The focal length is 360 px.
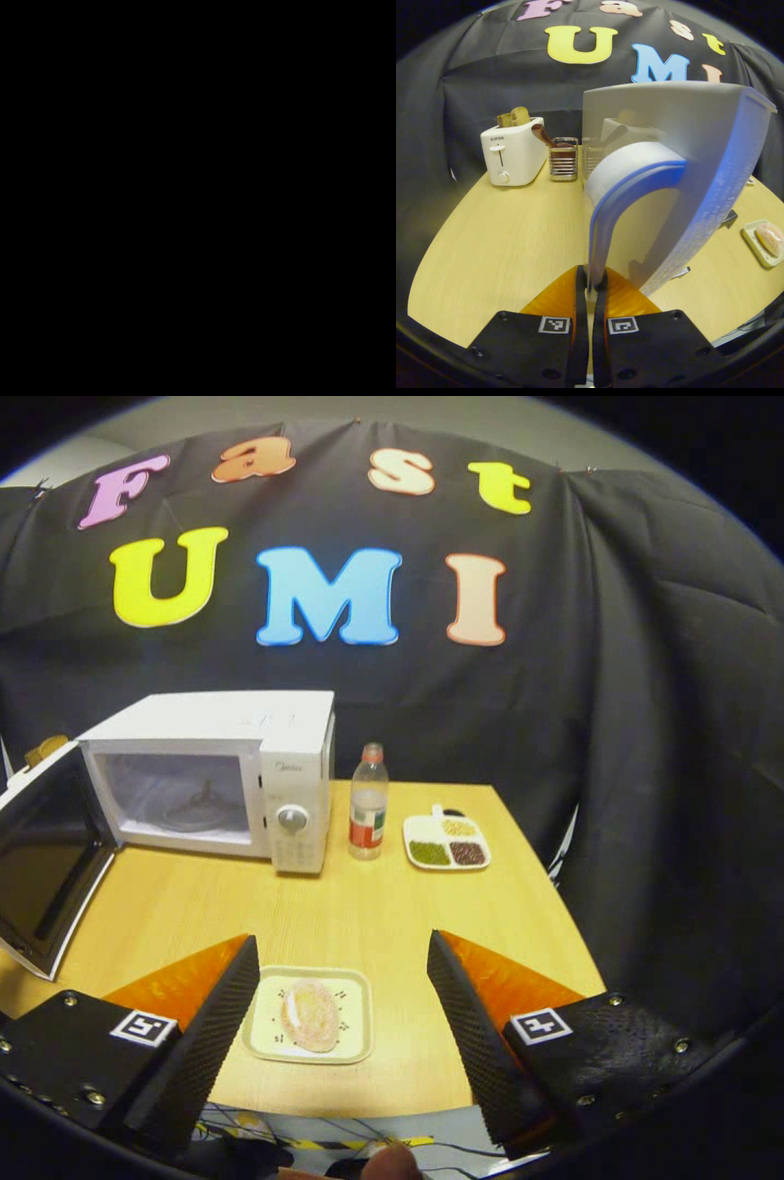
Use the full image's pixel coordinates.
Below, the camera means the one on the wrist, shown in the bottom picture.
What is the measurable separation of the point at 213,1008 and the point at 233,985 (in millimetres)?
20

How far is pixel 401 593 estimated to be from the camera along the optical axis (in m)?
0.74

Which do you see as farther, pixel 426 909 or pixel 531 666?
pixel 531 666

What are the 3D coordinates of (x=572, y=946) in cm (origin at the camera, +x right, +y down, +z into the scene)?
(29.3, 27.1, 43.8)

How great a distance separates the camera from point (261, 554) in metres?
0.63

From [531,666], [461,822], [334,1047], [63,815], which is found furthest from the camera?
[531,666]

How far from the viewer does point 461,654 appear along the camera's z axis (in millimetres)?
825

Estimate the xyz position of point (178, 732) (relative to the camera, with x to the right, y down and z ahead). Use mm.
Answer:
(-304, -94, 432)

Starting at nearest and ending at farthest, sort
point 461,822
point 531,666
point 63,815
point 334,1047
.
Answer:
point 334,1047 → point 63,815 → point 461,822 → point 531,666

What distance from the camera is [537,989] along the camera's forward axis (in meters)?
0.09

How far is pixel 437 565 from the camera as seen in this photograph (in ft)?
2.33

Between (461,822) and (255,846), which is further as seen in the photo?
(461,822)

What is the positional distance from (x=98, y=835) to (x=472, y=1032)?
639 mm

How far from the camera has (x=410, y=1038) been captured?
0.30 m

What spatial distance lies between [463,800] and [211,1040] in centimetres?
77.3

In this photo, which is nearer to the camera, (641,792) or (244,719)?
(244,719)

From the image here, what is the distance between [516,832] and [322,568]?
0.82 metres

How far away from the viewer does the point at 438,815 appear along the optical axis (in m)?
0.70

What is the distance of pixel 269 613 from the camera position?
28.13 inches

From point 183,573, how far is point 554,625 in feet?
3.24

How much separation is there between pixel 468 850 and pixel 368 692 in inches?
19.72

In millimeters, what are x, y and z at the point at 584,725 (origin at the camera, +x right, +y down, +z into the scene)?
(547, -198, 859)

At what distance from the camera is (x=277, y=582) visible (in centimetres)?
67.9
